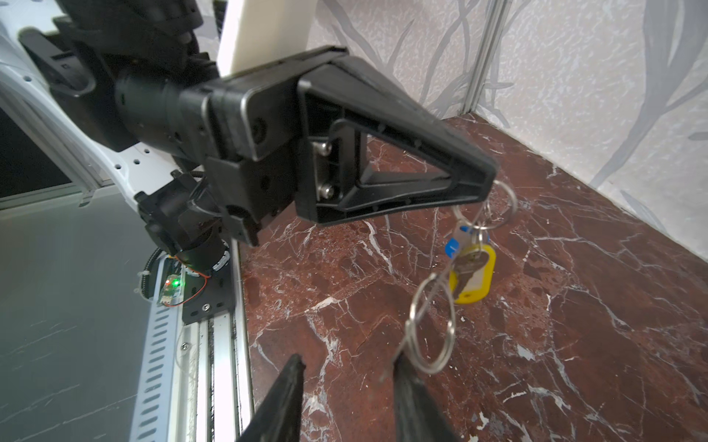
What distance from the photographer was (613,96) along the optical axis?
0.484 meters

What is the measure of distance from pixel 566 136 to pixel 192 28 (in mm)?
744

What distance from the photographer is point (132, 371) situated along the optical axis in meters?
0.319

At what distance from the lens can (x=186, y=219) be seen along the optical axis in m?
0.306

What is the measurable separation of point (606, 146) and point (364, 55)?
0.551 m

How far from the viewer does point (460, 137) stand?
0.322 feet

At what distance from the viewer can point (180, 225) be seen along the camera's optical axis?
30.2cm

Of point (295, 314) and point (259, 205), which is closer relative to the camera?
point (259, 205)

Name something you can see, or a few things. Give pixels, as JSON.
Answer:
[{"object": "small wire ring", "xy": [514, 204]}, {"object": "large keyring", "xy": [453, 325]}]

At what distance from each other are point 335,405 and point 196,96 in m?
0.320

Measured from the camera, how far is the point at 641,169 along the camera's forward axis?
474 mm

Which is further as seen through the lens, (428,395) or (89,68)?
(89,68)

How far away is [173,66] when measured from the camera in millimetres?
130

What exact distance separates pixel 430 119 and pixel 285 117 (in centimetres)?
5.7

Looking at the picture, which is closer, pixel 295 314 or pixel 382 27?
pixel 295 314

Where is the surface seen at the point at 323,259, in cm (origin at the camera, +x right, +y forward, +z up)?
(-3.6, 42.4, -5.9)

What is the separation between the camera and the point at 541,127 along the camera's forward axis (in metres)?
0.619

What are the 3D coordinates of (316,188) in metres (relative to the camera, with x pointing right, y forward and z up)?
(-0.013, 0.115, 0.015)
